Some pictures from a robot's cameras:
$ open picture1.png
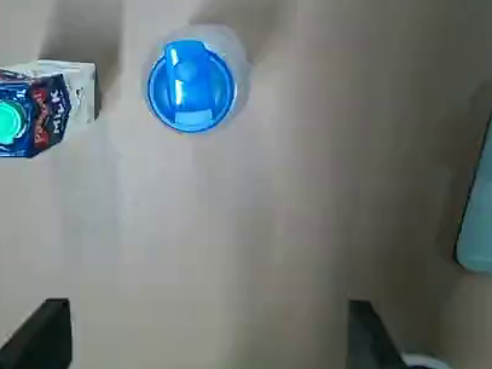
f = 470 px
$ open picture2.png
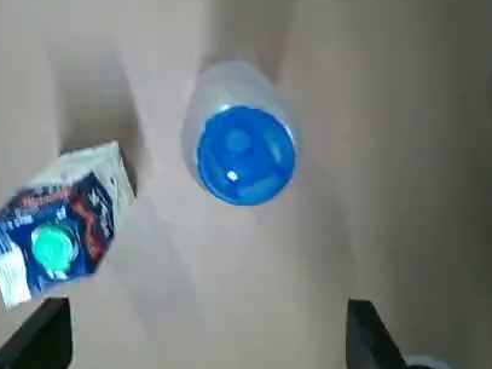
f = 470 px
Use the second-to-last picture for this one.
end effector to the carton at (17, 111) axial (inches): 10.6
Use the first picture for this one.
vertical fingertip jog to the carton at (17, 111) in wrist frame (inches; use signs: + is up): 2.2
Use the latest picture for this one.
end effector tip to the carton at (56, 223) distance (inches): 9.6
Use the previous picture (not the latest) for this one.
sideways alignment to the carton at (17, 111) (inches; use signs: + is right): -7.6
